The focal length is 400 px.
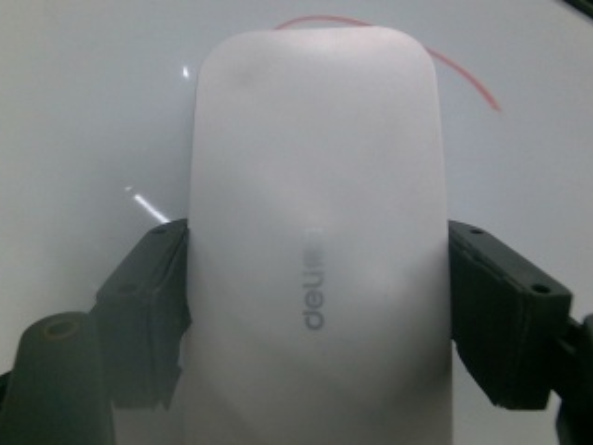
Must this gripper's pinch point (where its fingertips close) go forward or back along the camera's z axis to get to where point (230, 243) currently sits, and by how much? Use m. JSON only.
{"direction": "back", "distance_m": 0.023}

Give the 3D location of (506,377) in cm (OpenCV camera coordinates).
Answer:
(3.7, 2.7, 7.3)

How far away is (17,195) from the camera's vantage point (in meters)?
0.13

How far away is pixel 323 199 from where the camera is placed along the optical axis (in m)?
0.09

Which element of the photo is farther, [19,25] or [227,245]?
[19,25]

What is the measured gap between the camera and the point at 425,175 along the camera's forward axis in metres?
0.09

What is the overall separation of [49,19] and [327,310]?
0.14 meters

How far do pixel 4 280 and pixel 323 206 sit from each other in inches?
4.36

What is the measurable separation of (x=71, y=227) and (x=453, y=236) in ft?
0.38

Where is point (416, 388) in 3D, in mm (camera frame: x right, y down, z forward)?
(26, 36, 88)

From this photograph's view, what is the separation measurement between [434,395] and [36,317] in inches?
4.73

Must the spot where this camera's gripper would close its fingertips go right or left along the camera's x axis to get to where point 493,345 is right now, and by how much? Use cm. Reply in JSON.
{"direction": "right", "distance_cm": 3.4}

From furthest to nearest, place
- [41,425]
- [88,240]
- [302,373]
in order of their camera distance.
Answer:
[88,240]
[302,373]
[41,425]

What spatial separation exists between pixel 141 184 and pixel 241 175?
0.178 ft

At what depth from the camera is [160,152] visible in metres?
0.13

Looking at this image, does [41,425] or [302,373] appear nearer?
[41,425]

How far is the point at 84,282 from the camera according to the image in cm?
12.8

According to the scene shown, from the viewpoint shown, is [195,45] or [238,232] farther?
[195,45]

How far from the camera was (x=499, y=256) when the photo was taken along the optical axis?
81 mm

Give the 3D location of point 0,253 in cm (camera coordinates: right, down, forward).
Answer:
(-9.8, 1.0, 12.8)

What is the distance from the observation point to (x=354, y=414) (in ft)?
0.28

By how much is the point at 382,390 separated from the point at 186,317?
0.04 metres

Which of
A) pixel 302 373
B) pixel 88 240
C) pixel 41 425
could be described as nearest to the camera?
pixel 41 425

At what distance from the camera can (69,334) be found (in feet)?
0.20

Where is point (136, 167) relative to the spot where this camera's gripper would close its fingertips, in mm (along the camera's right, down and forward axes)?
(-57, -25, 20)

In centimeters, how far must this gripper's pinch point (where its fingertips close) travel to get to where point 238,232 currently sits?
2.8

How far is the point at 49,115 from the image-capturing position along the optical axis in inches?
5.28
